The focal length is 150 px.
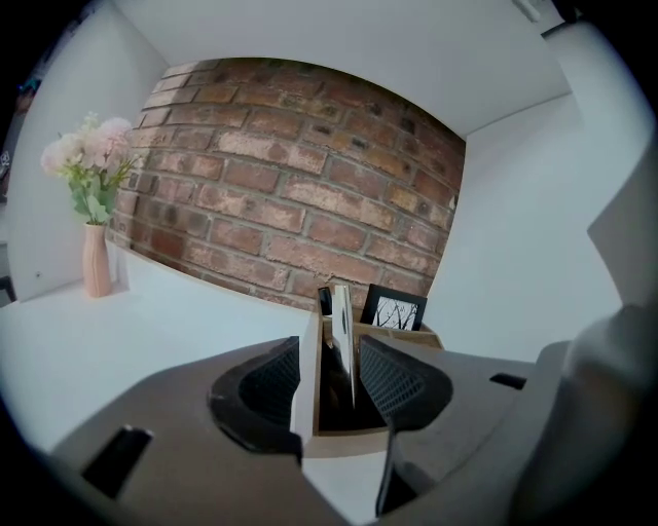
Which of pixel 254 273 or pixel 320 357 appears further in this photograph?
pixel 254 273

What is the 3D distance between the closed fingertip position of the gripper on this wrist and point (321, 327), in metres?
0.057

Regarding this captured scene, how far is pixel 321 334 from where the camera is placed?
0.152 metres

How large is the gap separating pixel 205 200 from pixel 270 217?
14.5cm

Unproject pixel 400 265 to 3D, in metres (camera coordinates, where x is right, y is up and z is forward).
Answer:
(0.155, -0.007, 0.325)

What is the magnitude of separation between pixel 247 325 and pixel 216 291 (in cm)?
7.3

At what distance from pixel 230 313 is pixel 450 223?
0.504 meters

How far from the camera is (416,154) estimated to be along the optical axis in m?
0.279

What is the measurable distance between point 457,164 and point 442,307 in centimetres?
36.5

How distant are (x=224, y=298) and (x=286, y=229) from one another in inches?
6.28

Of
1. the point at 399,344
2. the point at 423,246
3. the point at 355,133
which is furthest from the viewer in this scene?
the point at 423,246

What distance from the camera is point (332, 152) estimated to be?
0.853 feet

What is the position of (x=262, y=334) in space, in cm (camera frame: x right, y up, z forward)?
(-11.0, -11.7, 22.8)

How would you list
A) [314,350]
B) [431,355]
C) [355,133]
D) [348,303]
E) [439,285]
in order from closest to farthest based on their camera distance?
[431,355] < [348,303] < [314,350] < [439,285] < [355,133]

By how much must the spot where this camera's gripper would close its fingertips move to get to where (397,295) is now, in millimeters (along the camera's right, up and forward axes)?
(100, 1, 125)

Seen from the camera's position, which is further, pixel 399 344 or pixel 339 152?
pixel 339 152

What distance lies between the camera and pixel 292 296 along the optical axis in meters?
0.305

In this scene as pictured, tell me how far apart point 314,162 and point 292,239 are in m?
0.152

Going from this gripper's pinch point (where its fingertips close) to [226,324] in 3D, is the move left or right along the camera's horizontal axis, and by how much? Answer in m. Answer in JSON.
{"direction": "left", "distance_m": 0.178}

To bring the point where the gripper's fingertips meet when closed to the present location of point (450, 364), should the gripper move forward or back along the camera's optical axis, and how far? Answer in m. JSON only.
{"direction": "back", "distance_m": 0.063}

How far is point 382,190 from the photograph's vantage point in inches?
11.32

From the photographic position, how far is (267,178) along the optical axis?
0.839ft

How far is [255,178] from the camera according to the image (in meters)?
0.253

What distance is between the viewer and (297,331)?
0.237m

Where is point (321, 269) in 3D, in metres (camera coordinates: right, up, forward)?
(-0.018, -0.014, 0.303)

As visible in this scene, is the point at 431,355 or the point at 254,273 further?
the point at 254,273

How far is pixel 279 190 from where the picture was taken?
0.263m
